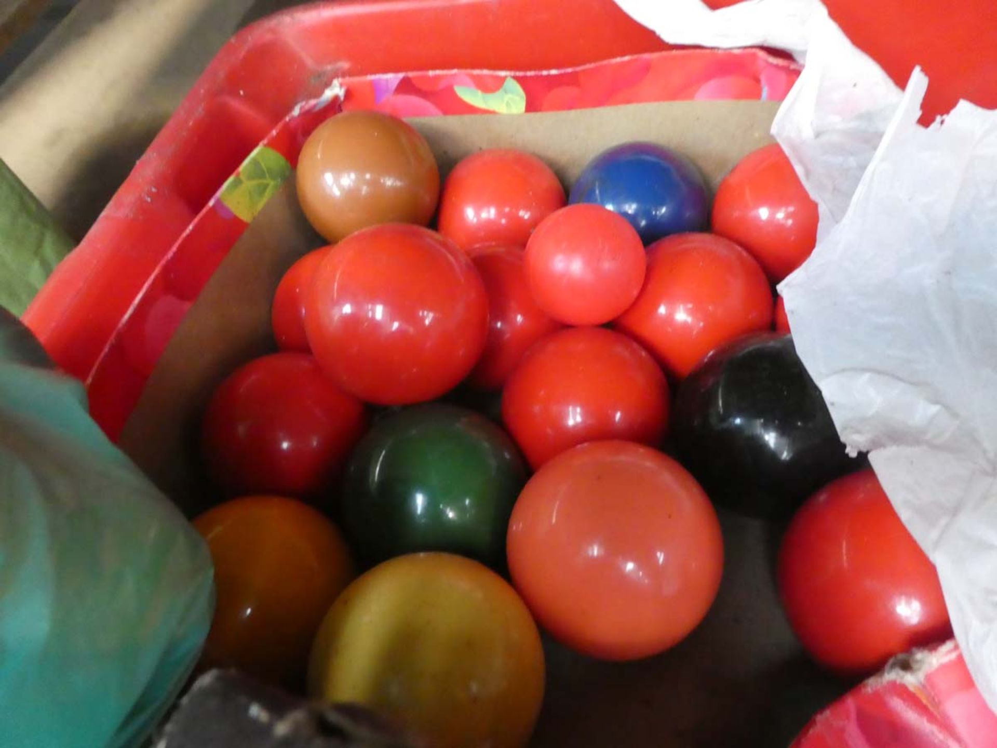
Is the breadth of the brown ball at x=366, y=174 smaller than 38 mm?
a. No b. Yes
a
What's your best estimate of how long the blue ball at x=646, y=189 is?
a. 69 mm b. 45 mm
b
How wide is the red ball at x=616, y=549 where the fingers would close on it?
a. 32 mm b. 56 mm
b
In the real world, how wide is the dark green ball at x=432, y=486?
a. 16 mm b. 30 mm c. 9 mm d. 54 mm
d
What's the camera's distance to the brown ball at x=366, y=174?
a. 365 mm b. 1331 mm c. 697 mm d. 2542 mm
a
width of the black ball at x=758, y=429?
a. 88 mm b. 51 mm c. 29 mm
b
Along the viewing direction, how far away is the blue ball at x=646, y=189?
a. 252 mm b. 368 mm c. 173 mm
b
